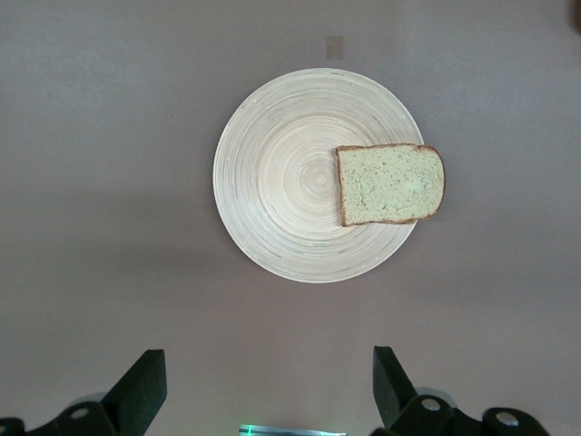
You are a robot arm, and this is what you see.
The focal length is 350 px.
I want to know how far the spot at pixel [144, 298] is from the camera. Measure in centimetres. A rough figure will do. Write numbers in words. fifty-seven centimetres
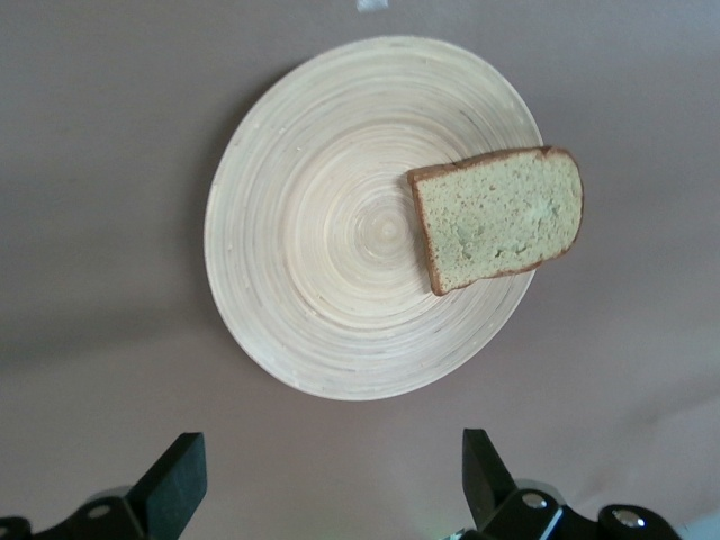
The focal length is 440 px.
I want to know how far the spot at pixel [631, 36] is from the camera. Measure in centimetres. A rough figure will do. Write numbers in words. forty centimetres
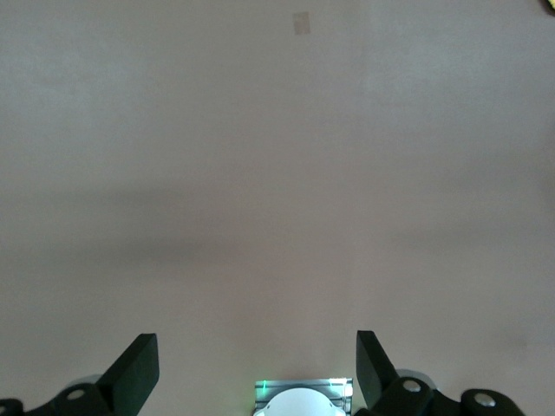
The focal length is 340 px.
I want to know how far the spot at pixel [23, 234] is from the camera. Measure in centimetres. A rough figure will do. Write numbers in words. fifty-seven centimetres
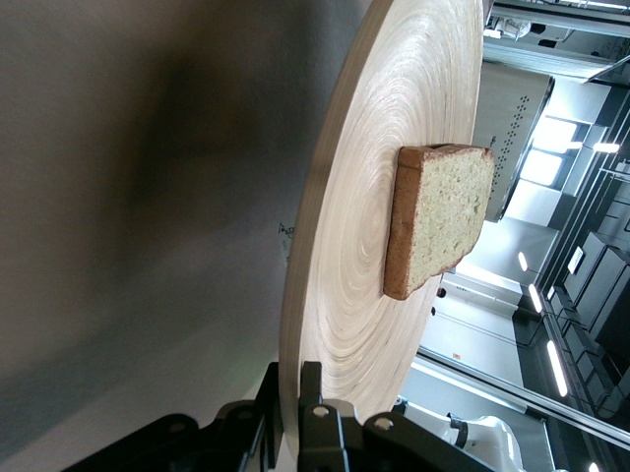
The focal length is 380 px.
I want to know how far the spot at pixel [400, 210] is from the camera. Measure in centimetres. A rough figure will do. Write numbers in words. twenty-two centimetres
